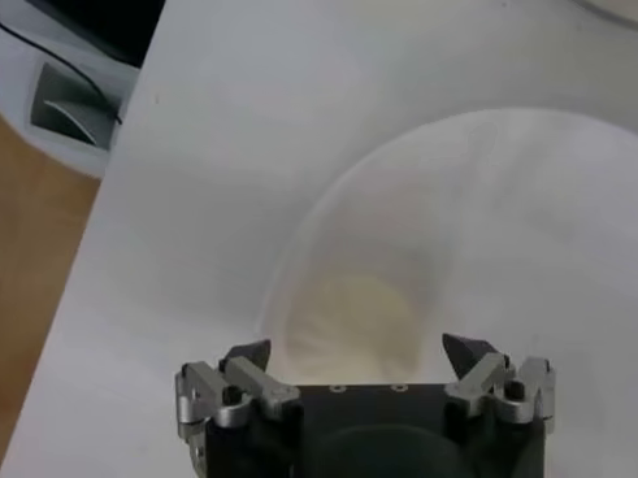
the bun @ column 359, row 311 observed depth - 258 mm
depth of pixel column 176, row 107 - 290 mm
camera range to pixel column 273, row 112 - 285 mm
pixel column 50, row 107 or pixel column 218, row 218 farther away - Pixel column 50, row 107
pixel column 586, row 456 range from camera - 248 mm
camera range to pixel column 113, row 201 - 287 mm
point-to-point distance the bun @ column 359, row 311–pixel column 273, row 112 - 141 mm
